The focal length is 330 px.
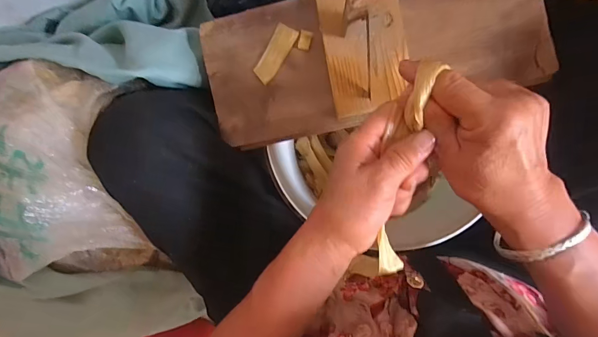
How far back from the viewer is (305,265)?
0.831 feet

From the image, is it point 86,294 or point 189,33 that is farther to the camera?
point 189,33

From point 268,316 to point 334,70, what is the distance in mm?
263

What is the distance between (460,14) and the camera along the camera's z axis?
1.247ft

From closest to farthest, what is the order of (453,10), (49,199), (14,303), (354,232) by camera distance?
(354,232) < (49,199) < (453,10) < (14,303)

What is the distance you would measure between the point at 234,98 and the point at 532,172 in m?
0.311

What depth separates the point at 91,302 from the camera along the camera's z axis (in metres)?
0.398

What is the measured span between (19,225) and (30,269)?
0.056 metres

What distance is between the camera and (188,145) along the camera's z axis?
0.371 metres

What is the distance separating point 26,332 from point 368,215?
0.865 m

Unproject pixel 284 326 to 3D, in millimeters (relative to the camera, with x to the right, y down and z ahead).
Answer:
(-11, 124, 262)

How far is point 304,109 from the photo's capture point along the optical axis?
0.414 m

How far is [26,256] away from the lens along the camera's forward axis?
34.5 cm

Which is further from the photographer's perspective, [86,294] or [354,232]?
[86,294]

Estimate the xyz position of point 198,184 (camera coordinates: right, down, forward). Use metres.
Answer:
(-0.115, 0.018, 0.384)

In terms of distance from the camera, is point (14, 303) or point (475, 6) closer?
point (475, 6)

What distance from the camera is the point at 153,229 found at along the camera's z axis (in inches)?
14.19

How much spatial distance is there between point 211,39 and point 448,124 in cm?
30.4

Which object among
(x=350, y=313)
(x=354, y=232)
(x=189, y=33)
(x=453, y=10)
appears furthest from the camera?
(x=189, y=33)

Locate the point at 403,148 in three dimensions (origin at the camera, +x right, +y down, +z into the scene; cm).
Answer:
(7.7, -1.5, 24.5)

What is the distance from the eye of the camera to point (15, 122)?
0.337 m

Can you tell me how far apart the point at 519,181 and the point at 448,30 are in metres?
0.224

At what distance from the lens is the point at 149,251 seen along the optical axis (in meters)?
0.422
